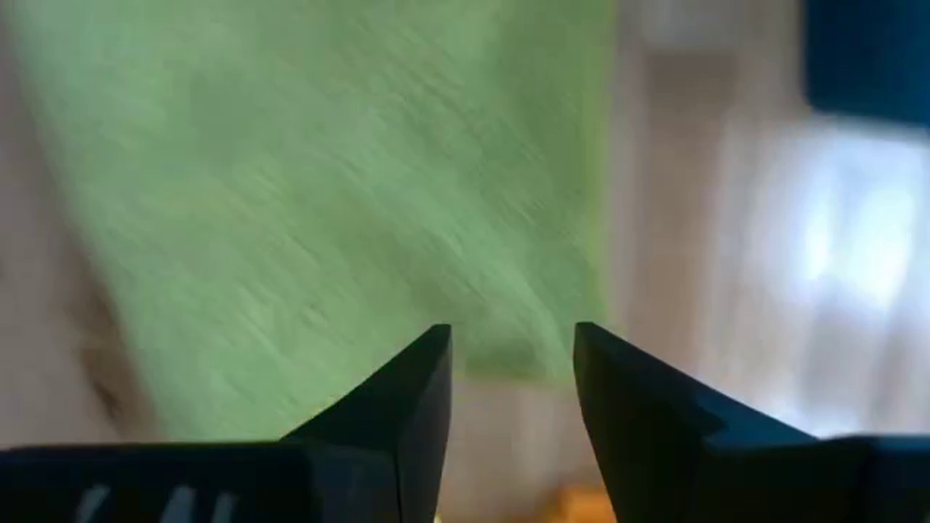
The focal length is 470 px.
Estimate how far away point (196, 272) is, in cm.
14.6
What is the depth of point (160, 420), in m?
0.16
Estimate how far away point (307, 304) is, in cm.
15.7
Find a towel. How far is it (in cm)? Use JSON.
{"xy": [320, 189], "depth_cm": 14.8}
